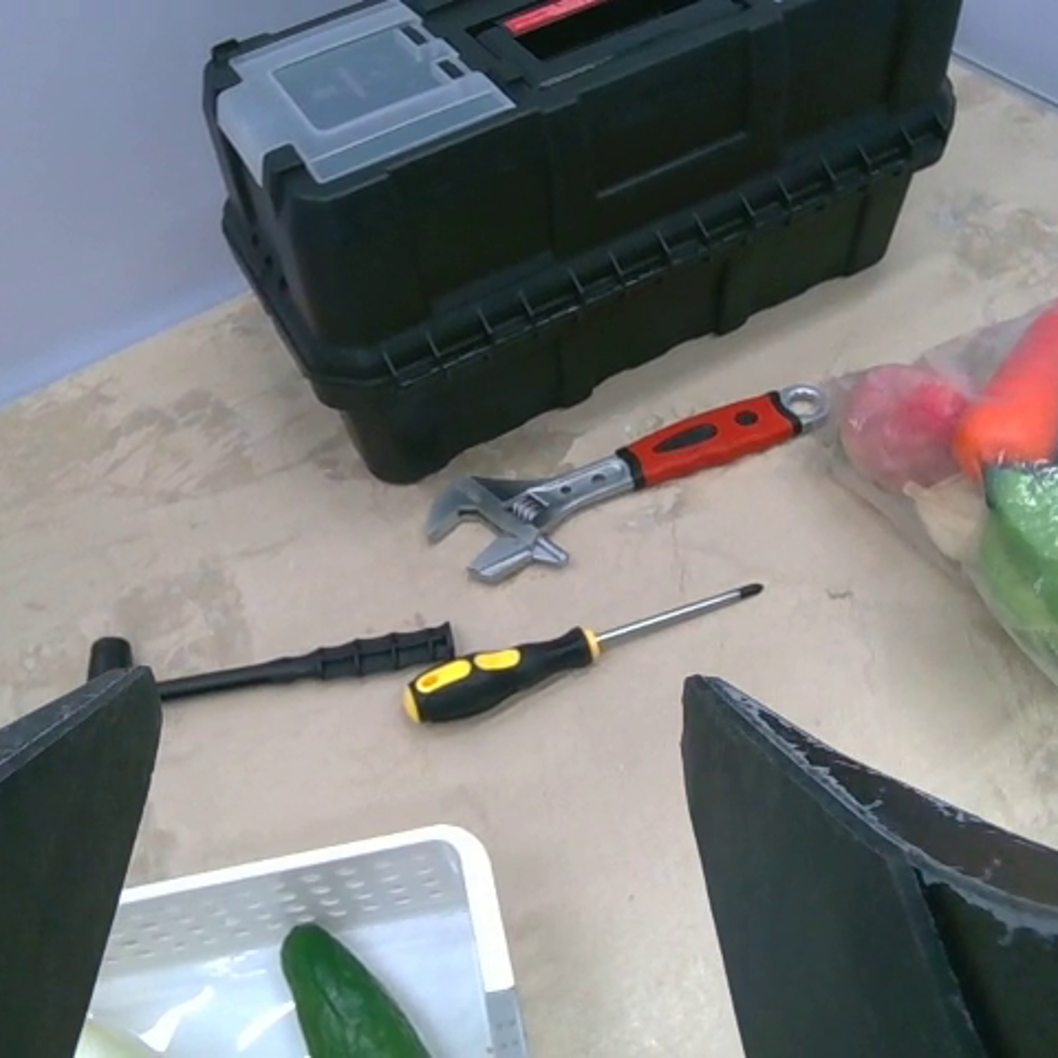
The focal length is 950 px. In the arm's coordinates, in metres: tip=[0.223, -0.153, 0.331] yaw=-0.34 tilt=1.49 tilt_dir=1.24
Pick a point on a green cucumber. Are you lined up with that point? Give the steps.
Green cucumber: pixel (336, 999)
Spot straight below the gripper: (553, 1046)
Offset right in the image ~ -0.087 m
Offset up in the image ~ 0.014 m
Image right, in the arm's axes = (cos(yaw), sin(yaw)) = (cos(-0.34), sin(-0.34)) = (0.943, -0.333)
Image up, in the arm's axes = (-sin(yaw), cos(yaw)) = (0.333, 0.943)
Move = offset right * image right + offset up * image up = -0.087 * (0.943, -0.333) + 0.014 * (0.333, 0.943) = (-0.077, 0.042) m
Goal = tip + move = (0.223, -0.153) + (-0.077, 0.042) = (0.146, -0.111) m
Length of the move = sqrt((-0.077)**2 + 0.042**2) = 0.088 m
Lined up (within 0.02 m)? 0.088 >= 0.02, so no
